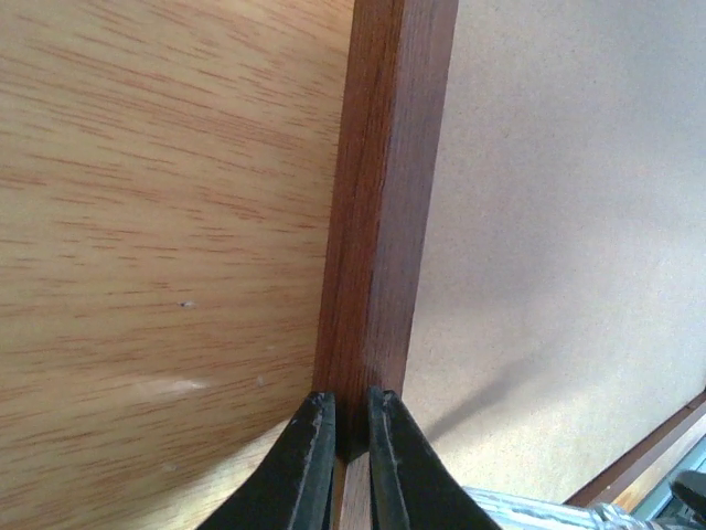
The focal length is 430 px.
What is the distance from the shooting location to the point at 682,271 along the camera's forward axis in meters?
0.263

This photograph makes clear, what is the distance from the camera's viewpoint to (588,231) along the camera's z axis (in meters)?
0.169

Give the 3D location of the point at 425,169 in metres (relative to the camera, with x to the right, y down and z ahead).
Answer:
(0.017, -0.021, 0.097)

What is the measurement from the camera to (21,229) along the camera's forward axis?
6.2 cm

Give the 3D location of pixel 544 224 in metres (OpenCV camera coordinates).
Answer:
(0.066, -0.013, 0.146)

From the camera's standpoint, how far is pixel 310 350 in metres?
0.101

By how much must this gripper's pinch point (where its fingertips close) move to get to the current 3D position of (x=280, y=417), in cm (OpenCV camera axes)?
(-1.6, 0.2, 0.4)

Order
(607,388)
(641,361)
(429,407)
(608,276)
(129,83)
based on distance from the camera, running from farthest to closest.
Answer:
(641,361) → (607,388) → (608,276) → (429,407) → (129,83)

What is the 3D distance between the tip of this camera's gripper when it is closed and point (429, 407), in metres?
0.037

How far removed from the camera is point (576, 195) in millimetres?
157

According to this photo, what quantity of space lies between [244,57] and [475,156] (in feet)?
0.216

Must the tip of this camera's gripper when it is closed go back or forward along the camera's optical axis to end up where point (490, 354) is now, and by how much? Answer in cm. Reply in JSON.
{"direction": "forward", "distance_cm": 4.4}

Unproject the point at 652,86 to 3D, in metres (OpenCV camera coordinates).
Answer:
(0.130, -0.075, 0.183)

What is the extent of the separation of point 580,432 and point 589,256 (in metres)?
0.092

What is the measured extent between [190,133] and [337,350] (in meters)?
0.053

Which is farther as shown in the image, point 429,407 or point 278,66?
point 429,407

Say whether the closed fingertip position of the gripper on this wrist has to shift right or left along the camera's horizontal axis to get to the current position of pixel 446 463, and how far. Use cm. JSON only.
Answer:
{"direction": "right", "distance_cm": 3.0}

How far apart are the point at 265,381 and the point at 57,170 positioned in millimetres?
56

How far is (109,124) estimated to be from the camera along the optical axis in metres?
0.067

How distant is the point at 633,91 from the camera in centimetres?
17.2

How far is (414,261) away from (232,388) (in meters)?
0.048

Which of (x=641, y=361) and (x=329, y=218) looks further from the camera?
(x=641, y=361)

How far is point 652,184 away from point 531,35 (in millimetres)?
127

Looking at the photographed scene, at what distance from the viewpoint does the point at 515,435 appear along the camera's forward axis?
16.3 cm

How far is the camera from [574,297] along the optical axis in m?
0.172

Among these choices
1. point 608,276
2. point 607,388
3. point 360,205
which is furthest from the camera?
point 607,388
